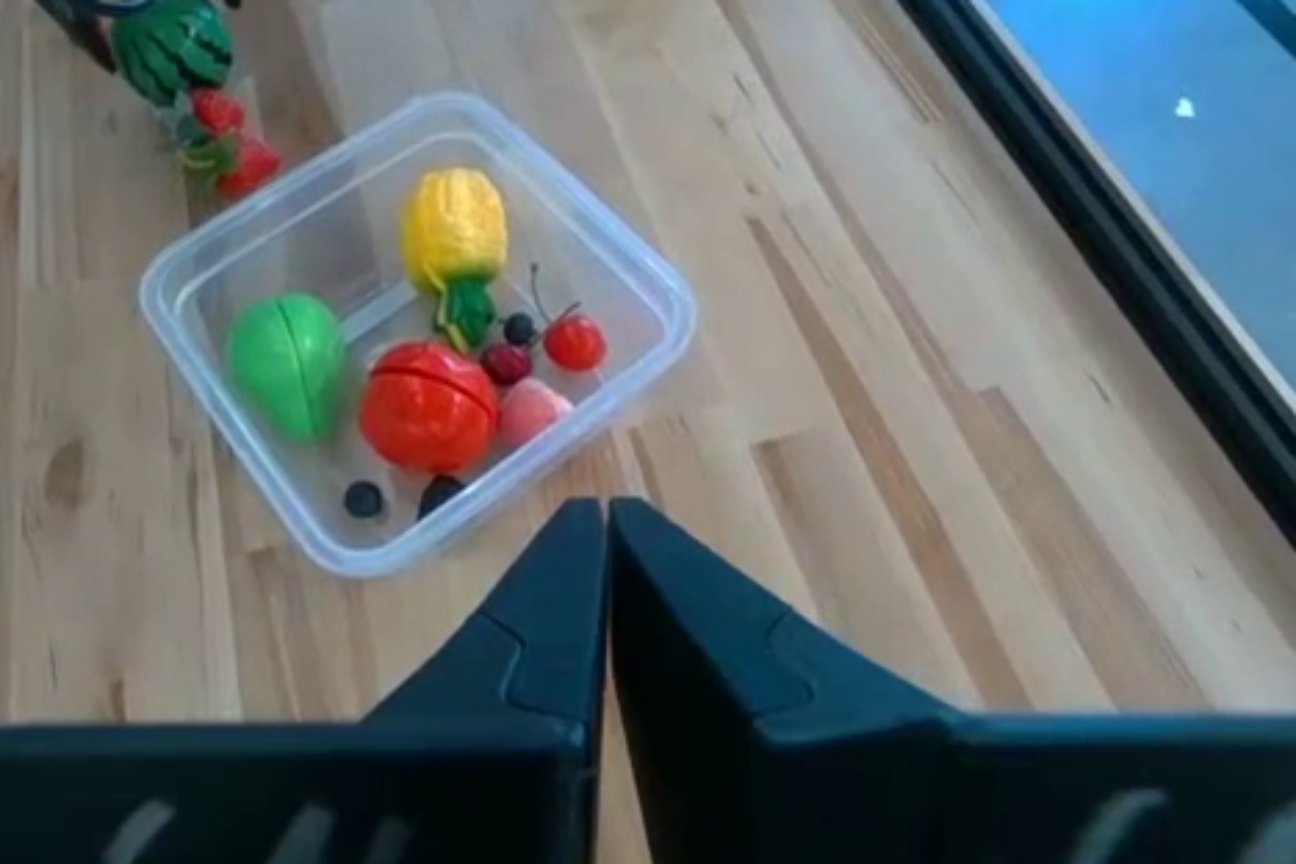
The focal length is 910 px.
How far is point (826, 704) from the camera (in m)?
0.062
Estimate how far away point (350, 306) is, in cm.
42.3
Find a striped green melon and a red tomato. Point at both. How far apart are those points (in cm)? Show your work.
Striped green melon: at (167, 42), depth ≈ 44.8 cm
Red tomato: at (433, 394), depth ≈ 35.0 cm
Gap in the image plane ≈ 22.4 cm
Depth gap = 44.8 − 35.0 = 9.8 cm
Total distance = √(gap in the image plane² + depth gap²) = √(22.4² + 9.8²) = 24.4 cm
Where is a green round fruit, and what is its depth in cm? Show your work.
Pixel: (283, 342)
Edges: (286, 294), (286, 436)
Size in pixels = 436 − 294 = 142 px
True size ≈ 5.9 cm
Depth = focal length × true size / size in pixels = 910 × 5.9 / 142 = 37.8 cm
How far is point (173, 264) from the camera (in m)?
0.414
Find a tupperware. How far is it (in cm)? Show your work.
Pixel: (303, 239)
Edges: (234, 447), (594, 198)
Size in pixels = √((594 − 234)² + (447 − 198)²) = 438 px
True size ≈ 20.0 cm
Depth = focal length × true size / size in pixels = 910 × 20.0 / 438 = 41.6 cm
